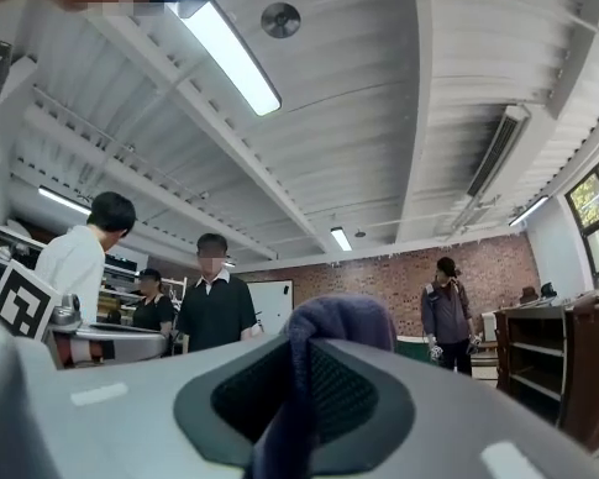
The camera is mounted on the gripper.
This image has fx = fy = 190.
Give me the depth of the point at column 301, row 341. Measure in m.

I'd estimate 0.097m.

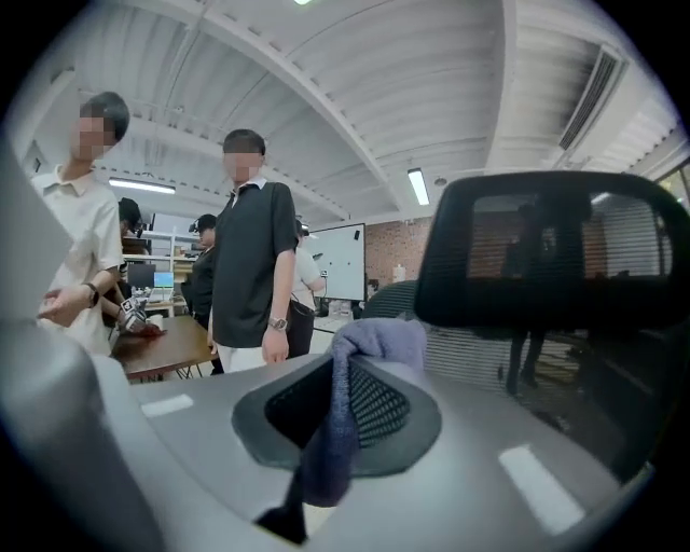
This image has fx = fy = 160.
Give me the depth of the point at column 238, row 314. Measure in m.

I'd estimate 0.584m.

